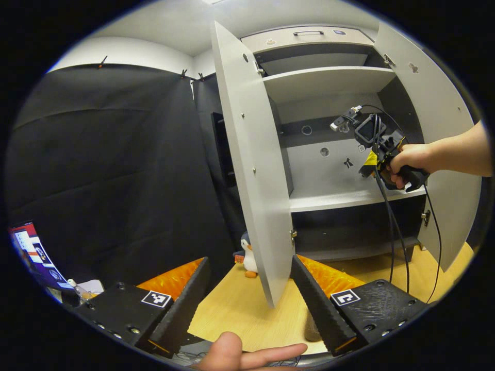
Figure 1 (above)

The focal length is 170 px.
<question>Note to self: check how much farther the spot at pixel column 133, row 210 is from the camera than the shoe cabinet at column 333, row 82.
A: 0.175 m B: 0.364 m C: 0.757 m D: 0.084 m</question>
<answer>A</answer>
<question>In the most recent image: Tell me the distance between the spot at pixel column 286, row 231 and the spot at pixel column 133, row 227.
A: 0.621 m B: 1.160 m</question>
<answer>A</answer>
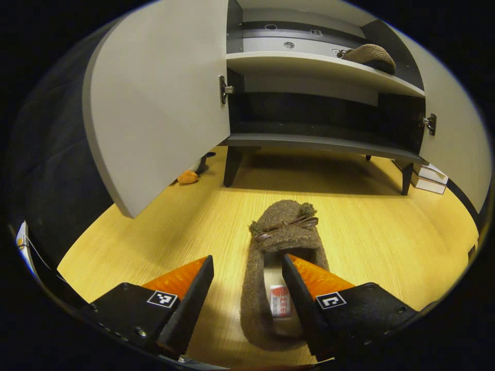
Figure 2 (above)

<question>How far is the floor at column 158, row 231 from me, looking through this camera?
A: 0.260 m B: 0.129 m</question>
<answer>A</answer>
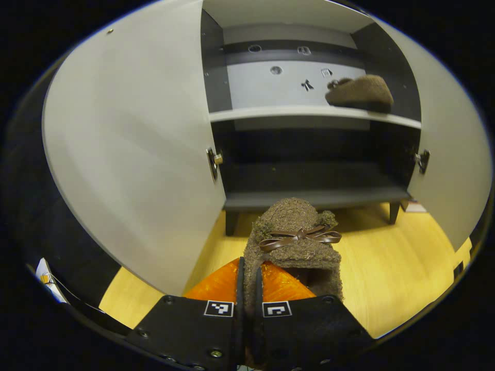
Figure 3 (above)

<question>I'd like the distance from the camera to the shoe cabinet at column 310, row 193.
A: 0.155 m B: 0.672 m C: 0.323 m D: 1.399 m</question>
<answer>C</answer>
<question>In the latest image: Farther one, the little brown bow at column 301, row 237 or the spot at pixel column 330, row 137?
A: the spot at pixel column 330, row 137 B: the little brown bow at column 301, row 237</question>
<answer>A</answer>
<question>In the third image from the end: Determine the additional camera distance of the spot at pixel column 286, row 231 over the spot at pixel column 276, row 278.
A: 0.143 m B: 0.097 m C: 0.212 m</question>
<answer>B</answer>
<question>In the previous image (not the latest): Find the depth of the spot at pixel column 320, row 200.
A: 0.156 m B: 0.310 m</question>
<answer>B</answer>
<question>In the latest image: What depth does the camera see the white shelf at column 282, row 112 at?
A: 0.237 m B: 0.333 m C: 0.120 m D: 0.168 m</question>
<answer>A</answer>
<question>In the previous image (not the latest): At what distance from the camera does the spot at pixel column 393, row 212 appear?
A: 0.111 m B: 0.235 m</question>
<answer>B</answer>
